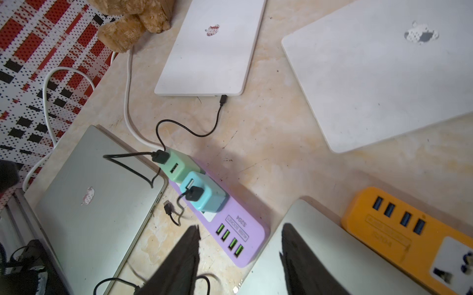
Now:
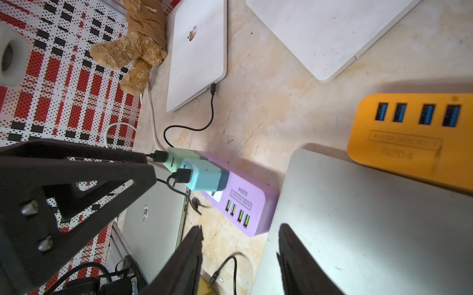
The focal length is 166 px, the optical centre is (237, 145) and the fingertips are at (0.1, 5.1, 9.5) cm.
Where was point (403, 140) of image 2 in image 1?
[387, 231]
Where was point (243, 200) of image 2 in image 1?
[239, 229]
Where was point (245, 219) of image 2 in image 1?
[237, 249]
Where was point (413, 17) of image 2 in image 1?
[403, 140]
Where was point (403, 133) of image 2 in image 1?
[388, 226]
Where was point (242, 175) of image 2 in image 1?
[241, 203]
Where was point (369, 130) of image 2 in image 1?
[367, 214]
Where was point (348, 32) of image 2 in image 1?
[363, 126]
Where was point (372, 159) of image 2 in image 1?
[363, 235]
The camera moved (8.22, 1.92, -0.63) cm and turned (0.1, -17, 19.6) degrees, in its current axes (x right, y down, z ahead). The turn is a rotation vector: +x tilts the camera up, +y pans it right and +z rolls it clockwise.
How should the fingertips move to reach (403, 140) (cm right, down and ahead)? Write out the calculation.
In image 1: (387, 231)
Lens distortion: small
Without the rotation = (387, 231) rotated by (-0.1, 17, -19.6) degrees = (551, 180)
Shift in x = 551 − 403 = 148 px
Pixels from centre = 551 − 237 = 314 px
Depth = (focal length × move right − pixels from centre × move ahead) / shift = (166 × 8.22 − 314 × (-0.63)) / 148 = (1364.52 − (-197.82)) / 148 = 1562.34 / 148 = 10.6 cm
Right of the camera = (x − centre x) × depth / focal length = (403 − 237) × 10.6 / 166 = 10.6 cm
Down from the camera = (y − centre y) × depth / focal length = (140 − 145) × 10.6 / 166 = -0.3 cm
From the fingertips = (right, down, depth) − fingertips = (10.6, -0.3, 10.6) − (0.1, 5.1, 9.5) = (10.5, -5.4, 1.1) cm
Would the fingertips close on that exact spot? no
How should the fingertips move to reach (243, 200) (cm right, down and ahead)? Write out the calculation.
In image 1: (239, 229)
Lens distortion: small
Without the rotation = (239, 229) rotated by (-0.1, 17, -19.6) degrees = (320, 221)
Shift in x = 320 − 243 = 77 px
Pixels from centre = 320 − 237 = 83 px
Depth = (focal length × move right − pixels from centre × move ahead) / shift = (166 × 8.22 − 83 × (-0.63)) / 77 = (1364.52 − (-52.29)) / 77 = 1416.81 / 77 = 18.4 cm
Right of the camera ≈ 0.6 cm
Down from the camera ≈ 5.7 cm
From the fingertips = (right, down, depth) − fingertips = (0.6, 5.7, 18.4) − (0.1, 5.1, 9.5) = (0.5, 0.6, 8.9) cm
Would the fingertips close on that exact spot? no
